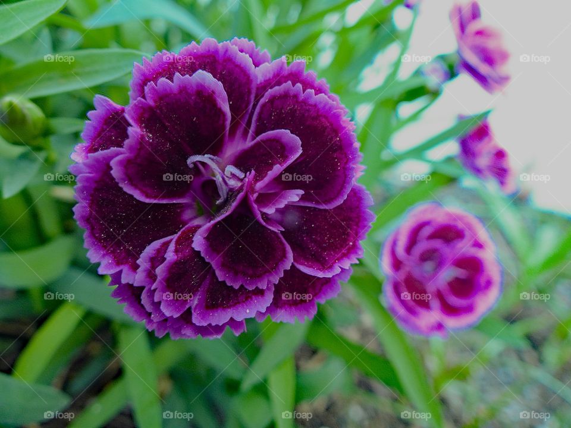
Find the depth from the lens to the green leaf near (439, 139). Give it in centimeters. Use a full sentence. The distance from the camera to the green leaf near (439, 139) is 13.1cm.
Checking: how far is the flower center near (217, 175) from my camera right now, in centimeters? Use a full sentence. The estimated depth of the flower center near (217, 175) from the camera is 8.0cm.
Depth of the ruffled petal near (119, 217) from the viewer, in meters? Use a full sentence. The range from the camera to the ruffled petal near (119, 217) is 0.081m.
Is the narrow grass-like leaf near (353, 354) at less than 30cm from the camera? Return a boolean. True
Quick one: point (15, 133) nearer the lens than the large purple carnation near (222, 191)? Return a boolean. False
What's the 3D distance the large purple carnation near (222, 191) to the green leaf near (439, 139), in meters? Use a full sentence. Going straight from the large purple carnation near (222, 191) to the green leaf near (439, 139) covers 0.068m.
